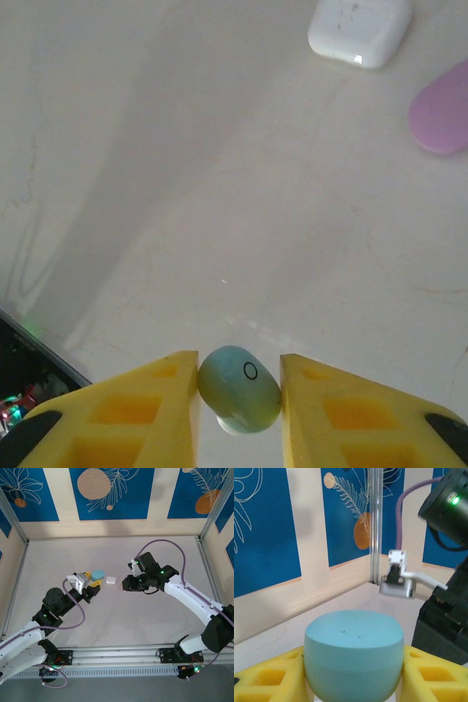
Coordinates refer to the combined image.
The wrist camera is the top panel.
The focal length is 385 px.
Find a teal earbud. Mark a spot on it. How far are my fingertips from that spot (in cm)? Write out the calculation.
Where the fingertips would meet: pixel (241, 371), depth ≈ 9.4 cm
Teal earbud: pixel (241, 389), depth ≈ 8.2 cm
Forward = object depth - fingertip depth = 8.2 - 9.4 = -1.2 cm
Right of the fingertips ≈ 0.0 cm
Down from the fingertips ≈ 0.0 cm
Straight-line distance = √(forward² + right² + down²) = √((-1.2)² + 0.0² + 0.0²) = 1.2 cm
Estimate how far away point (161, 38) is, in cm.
33.9
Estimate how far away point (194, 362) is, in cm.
8.4
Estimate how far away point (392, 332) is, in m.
0.246
